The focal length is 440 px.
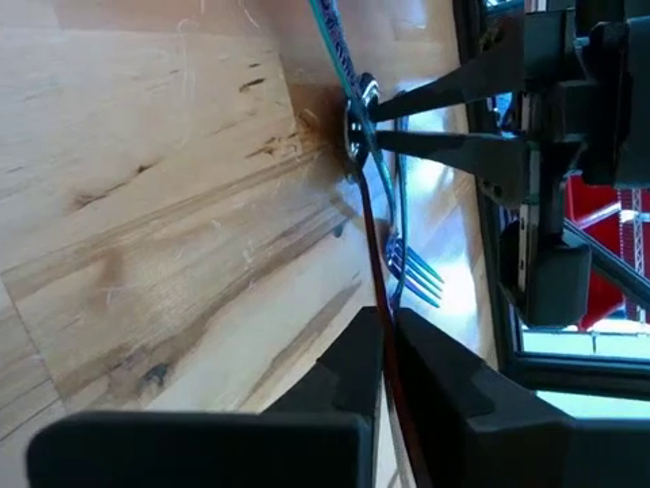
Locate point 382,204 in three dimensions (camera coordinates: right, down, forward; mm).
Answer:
(32, -22, 243)

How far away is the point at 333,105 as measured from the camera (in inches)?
7.47

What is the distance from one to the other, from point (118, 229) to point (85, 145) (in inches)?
0.73

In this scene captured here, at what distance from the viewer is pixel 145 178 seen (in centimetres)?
10.4

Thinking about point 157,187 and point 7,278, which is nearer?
point 7,278

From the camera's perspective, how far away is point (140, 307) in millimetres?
102

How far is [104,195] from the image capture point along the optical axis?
9.5 cm

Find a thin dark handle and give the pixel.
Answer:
(379, 286)

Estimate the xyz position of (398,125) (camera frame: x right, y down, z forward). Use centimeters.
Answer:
(4.1, -6.5, 24.1)

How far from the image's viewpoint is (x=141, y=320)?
102 mm

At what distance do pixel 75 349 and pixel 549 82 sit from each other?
0.584ft

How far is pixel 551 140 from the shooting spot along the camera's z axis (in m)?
0.169

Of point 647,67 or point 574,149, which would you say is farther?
point 574,149

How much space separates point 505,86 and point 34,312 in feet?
0.574

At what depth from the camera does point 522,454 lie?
0.124ft

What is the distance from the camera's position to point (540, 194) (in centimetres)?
18.2

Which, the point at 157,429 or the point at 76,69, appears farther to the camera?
the point at 76,69
